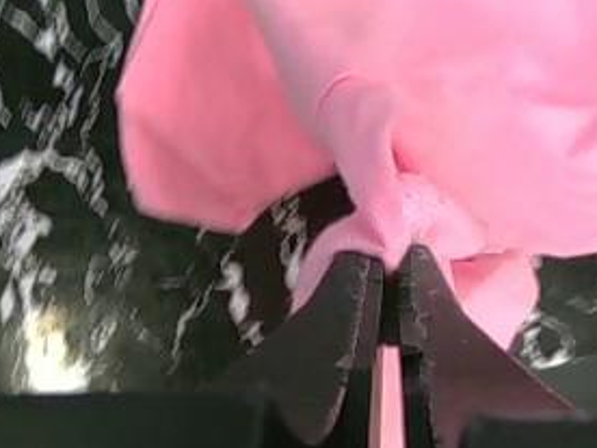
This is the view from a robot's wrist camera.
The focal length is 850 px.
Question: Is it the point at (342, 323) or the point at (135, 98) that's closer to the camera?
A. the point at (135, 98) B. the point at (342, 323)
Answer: B

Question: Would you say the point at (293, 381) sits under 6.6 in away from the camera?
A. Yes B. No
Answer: A

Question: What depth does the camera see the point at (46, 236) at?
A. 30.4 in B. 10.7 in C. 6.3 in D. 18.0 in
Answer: D

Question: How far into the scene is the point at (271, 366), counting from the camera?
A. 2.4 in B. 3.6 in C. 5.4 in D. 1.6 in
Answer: B

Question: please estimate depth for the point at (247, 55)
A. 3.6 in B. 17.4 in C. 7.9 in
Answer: B

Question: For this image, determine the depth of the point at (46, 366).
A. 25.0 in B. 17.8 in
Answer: B

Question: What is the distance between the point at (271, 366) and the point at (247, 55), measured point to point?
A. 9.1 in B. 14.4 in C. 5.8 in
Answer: B

